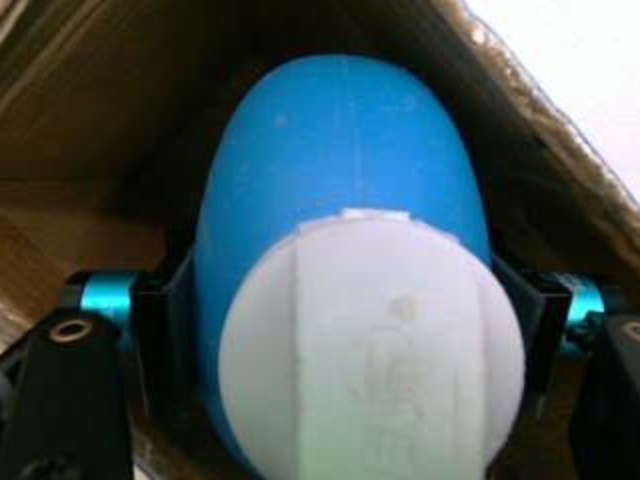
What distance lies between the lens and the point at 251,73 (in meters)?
0.225

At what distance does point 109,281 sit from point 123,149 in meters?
0.123

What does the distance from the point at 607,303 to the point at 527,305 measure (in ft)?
0.055

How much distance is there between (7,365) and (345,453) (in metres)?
0.057

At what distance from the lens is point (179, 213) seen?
234 mm

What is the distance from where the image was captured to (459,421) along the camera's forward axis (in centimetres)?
5.4

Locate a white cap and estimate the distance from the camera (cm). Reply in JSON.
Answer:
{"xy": [379, 351], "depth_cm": 5.5}

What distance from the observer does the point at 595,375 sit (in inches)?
2.94

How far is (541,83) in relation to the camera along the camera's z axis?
24.3cm

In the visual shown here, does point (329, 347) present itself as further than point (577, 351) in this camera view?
No

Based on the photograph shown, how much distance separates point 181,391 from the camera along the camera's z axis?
8.1cm

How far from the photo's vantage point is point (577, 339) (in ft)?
0.276

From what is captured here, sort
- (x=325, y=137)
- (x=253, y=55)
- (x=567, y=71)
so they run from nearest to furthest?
(x=325, y=137) → (x=253, y=55) → (x=567, y=71)

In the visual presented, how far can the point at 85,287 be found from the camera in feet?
0.257

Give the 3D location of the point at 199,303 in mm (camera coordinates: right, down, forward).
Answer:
(-24, 12, 84)

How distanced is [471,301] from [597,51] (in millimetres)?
254

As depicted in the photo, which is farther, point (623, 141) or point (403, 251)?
point (623, 141)

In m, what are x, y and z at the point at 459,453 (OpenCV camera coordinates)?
(0.017, 0.026, 0.054)
